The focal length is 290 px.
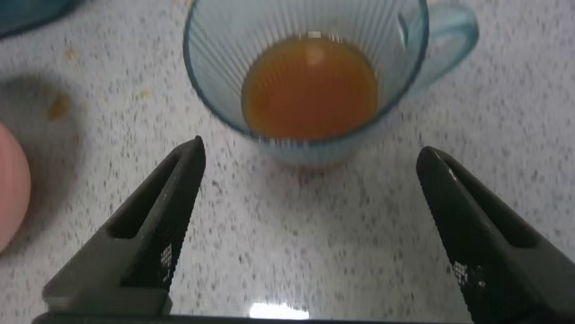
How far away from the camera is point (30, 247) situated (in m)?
0.216

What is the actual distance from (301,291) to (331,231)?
0.042m

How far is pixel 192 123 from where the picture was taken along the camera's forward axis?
0.218 m

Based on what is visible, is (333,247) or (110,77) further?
(110,77)

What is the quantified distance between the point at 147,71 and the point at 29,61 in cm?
11.3

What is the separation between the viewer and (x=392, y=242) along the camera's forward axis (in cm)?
18.5

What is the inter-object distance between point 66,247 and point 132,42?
0.167m

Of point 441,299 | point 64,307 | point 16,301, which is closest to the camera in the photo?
point 64,307

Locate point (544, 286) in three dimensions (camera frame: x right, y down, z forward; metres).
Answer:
(0.058, 0.027, 0.065)

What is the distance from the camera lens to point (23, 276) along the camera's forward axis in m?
0.213

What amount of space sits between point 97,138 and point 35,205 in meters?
0.069

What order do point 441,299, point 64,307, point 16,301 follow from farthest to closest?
point 16,301
point 441,299
point 64,307

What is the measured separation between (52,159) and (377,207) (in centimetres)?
24.9

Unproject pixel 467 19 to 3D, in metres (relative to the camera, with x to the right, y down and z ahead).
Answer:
(0.130, -0.104, 0.206)

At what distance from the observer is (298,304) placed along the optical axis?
0.185 metres

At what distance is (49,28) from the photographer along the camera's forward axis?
252mm

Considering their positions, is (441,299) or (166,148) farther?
(166,148)

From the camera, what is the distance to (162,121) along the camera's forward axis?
22.2 cm

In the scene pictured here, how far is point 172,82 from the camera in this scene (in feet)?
0.744

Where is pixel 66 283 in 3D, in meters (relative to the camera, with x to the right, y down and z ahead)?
(-0.049, 0.027, 0.065)

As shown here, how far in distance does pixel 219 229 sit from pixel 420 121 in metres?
0.155

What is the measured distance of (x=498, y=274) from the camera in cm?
7.4

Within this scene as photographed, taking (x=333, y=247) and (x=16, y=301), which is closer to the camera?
(x=333, y=247)
